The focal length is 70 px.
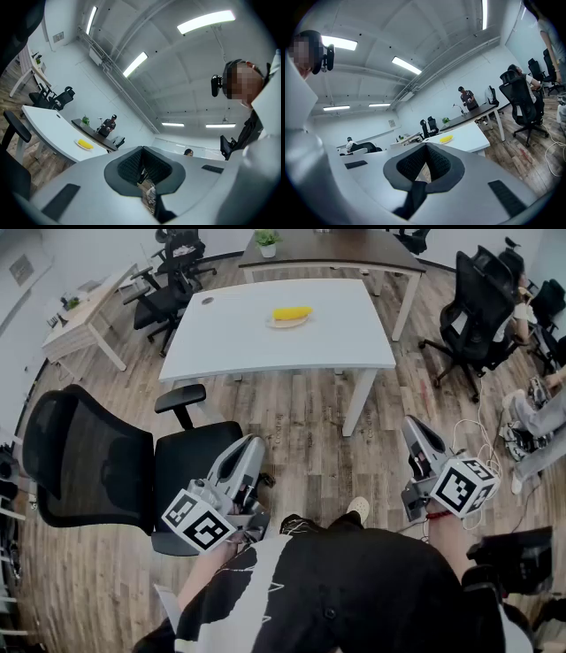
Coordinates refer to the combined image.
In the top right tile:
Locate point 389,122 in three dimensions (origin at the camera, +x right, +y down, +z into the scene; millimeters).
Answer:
(-2848, 813, 4799)

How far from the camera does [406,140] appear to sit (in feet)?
7.257

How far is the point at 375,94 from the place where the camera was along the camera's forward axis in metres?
3.187

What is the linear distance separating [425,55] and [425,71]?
29.81 inches

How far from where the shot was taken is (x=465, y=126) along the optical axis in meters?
0.833

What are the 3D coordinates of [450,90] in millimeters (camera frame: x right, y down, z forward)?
(1203, -1015, 3041)

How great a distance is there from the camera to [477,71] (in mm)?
2194

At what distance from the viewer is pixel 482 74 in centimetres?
209.6

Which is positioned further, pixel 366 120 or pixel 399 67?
pixel 366 120

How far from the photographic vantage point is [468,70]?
2.428 metres

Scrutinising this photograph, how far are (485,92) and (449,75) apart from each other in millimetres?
1825

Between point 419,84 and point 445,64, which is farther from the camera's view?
point 419,84

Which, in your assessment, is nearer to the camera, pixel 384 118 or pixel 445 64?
pixel 445 64

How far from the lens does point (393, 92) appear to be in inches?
149.53

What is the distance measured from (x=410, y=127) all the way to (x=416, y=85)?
296.4 centimetres

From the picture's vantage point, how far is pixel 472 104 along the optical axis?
2.027 m

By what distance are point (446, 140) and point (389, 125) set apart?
199.19 inches

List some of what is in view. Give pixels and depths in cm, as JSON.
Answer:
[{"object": "person", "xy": [466, 97], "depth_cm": 214.3}]
